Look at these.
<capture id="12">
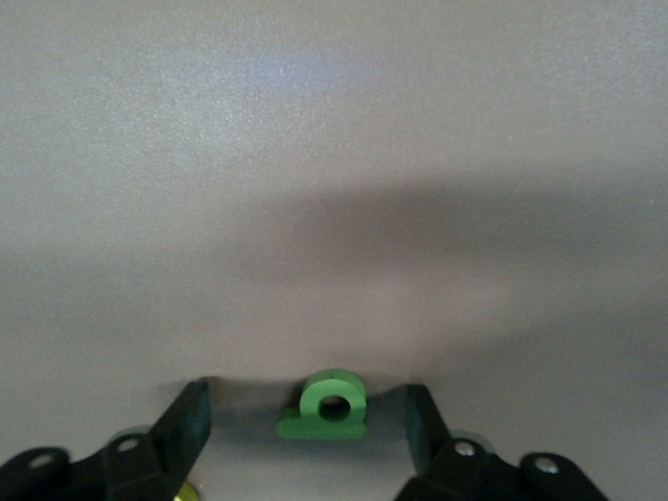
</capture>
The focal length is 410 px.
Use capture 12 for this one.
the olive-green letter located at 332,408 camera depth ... 5.9 inches
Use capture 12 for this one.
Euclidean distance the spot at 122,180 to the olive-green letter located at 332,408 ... 4.3 inches
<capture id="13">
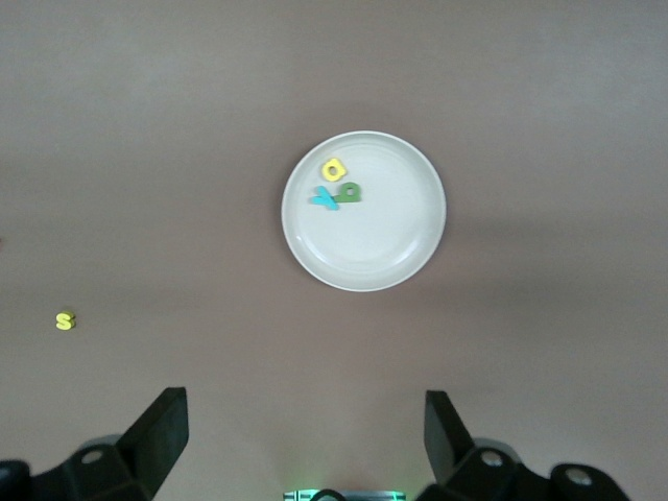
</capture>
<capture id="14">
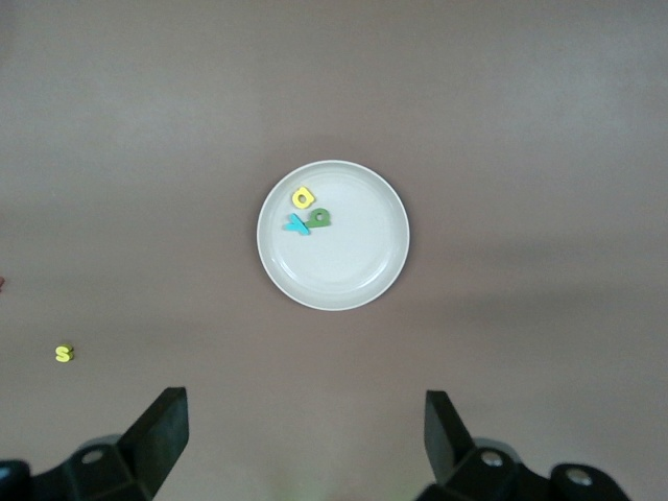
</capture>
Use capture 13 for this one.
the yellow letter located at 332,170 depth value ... 19.5 inches
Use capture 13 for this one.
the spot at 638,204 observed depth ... 20.0 inches
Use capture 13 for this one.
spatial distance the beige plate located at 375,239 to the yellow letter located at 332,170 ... 4.0 inches
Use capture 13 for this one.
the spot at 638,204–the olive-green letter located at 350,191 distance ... 14.5 inches
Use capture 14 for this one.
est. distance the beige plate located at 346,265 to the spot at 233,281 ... 6.3 inches
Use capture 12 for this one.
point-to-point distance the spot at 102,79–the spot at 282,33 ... 2.4 inches
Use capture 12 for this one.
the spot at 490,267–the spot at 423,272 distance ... 0.9 inches
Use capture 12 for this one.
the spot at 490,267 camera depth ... 5.4 inches
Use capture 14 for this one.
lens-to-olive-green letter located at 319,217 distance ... 21.2 inches
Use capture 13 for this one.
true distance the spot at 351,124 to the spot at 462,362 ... 14.2 inches
